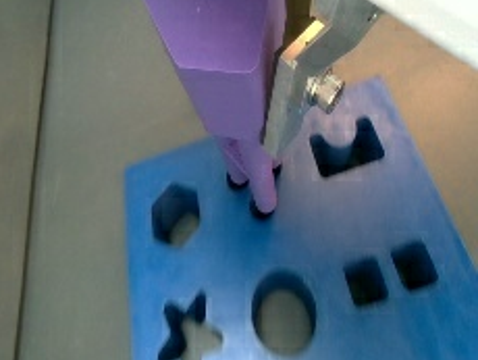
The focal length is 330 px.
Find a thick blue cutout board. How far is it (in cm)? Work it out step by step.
Location: (391, 284)
Opposite edges: (127, 246), (462, 246)
Size in pixels = 462 − 127 = 335 px
True size ≈ 23.5 cm
Depth = focal length × true size ÷ size in pixels = 330 × 23.5 ÷ 335 = 23.1 cm
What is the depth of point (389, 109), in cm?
25.9
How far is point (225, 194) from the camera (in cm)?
25.9
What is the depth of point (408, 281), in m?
0.24
